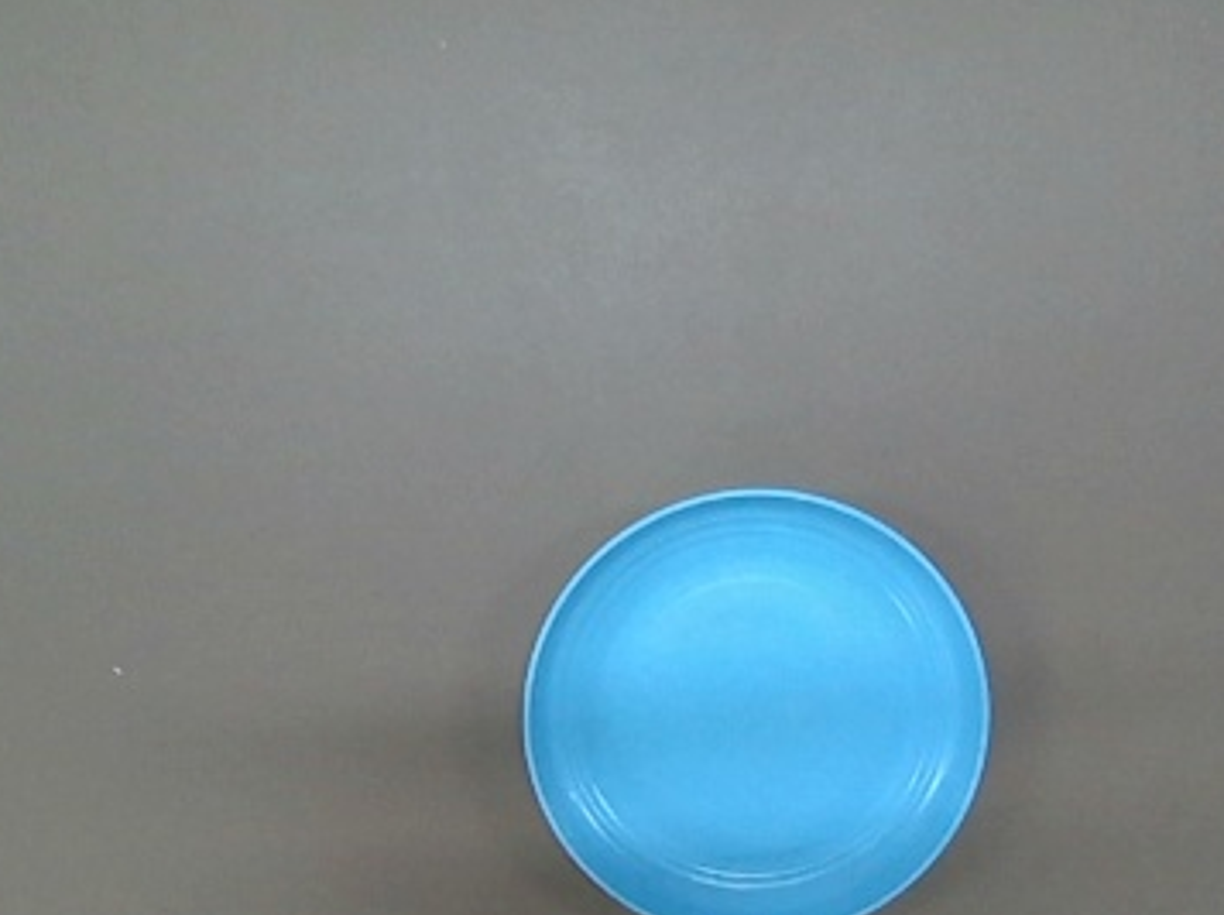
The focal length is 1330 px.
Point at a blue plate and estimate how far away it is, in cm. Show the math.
Position in the image: (756, 687)
Edges: (526, 716), (989, 716)
Apparent size = 989 - 526 = 463 px
Actual size ~ 19.6 cm
Distance from the camera = focal length * actual size / apparent size = 1330 * 19.6 / 463 = 56.3 cm
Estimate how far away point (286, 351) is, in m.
0.56
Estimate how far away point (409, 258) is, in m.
0.56
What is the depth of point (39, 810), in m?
0.59
